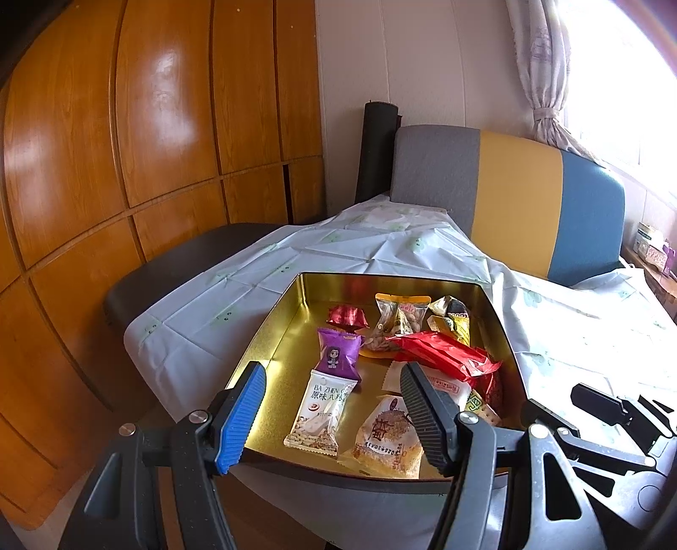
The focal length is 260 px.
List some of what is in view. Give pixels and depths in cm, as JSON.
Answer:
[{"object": "gold tin box", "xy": [270, 330], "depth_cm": 30.7}, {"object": "long red packet", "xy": [444, 353], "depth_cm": 22.8}, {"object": "peanut bag", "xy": [396, 324], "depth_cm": 30.8}, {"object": "white nut-cake packet", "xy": [319, 417], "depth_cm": 22.2}, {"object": "purple packet", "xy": [339, 354], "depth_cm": 27.5}, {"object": "dark chair seat", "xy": [177, 267], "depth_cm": 58.1}]

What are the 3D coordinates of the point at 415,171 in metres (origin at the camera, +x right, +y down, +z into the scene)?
(0.349, -0.523, 0.969)

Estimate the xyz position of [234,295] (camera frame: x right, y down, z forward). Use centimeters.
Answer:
(-17.6, 0.1, 44.4)

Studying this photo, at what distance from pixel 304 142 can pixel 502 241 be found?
3.531 feet

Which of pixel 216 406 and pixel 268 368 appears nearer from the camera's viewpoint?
pixel 216 406

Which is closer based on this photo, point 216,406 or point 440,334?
point 216,406

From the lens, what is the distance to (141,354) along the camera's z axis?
0.326m

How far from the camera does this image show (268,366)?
0.301 m

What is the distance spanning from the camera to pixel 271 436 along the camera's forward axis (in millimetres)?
222

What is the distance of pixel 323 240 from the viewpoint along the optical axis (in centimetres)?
62.4

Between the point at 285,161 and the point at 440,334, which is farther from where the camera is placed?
the point at 285,161

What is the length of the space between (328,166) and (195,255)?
1093 mm

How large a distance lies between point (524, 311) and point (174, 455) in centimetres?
46.7

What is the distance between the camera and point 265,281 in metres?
0.478

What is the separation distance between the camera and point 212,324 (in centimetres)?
37.7

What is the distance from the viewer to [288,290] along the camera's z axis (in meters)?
0.354

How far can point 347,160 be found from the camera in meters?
1.356

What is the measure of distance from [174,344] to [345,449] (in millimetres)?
290
